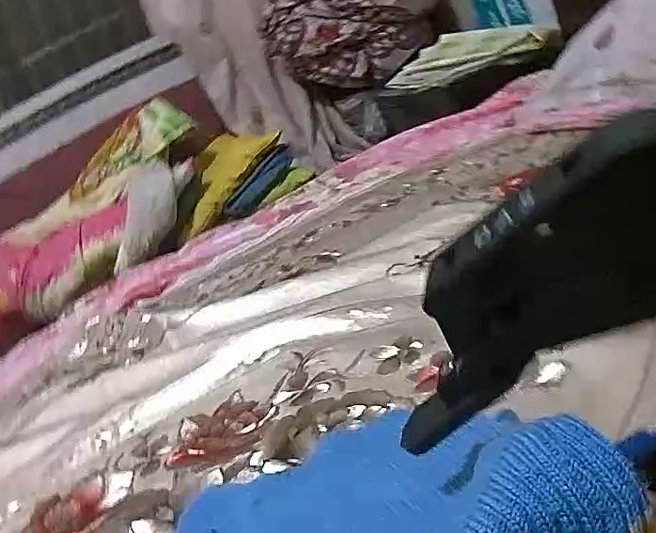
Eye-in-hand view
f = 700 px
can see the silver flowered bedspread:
Y
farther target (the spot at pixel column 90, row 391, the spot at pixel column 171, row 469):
the spot at pixel column 90, row 391
